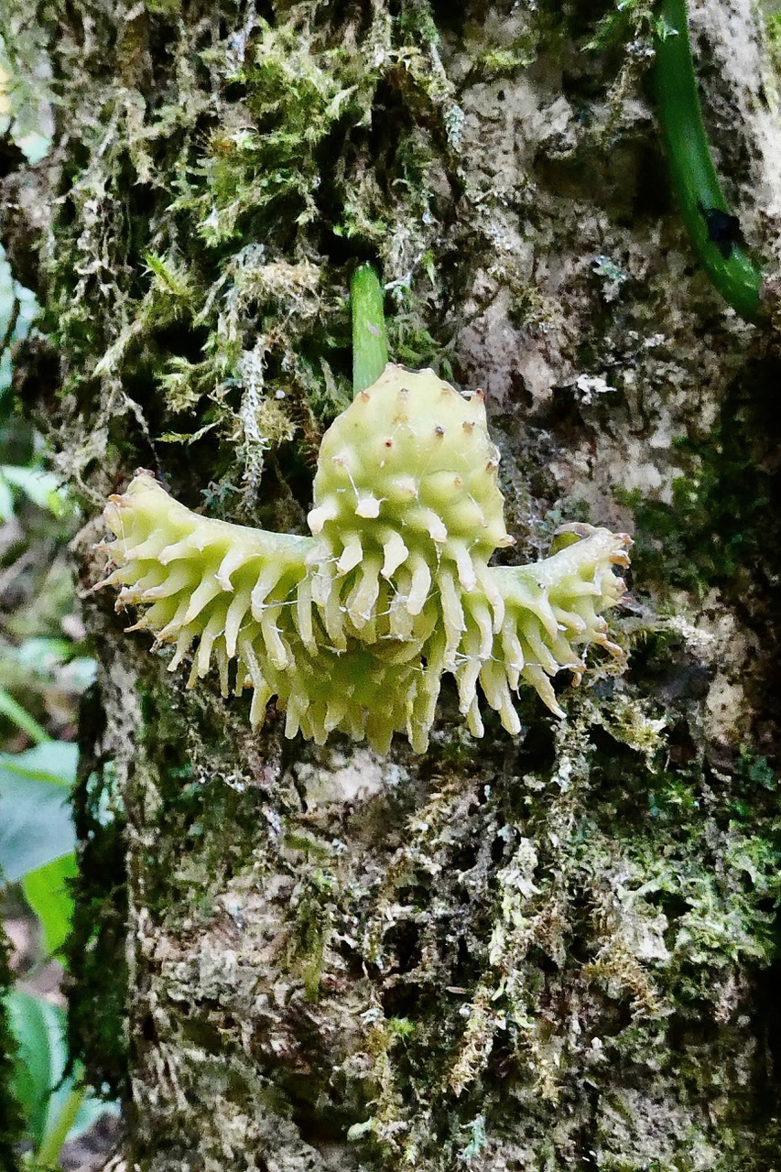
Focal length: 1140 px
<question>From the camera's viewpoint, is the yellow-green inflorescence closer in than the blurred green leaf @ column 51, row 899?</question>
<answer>Yep</answer>
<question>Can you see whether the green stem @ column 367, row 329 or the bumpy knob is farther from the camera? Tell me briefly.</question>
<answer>Looks like the green stem.</answer>
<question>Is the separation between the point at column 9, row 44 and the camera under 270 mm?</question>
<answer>Yep</answer>
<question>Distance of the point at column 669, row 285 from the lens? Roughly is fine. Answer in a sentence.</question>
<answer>The point at column 669, row 285 sits about 194 mm away.</answer>
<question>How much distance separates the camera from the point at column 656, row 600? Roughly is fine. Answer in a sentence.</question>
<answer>I'd say 192 mm.</answer>
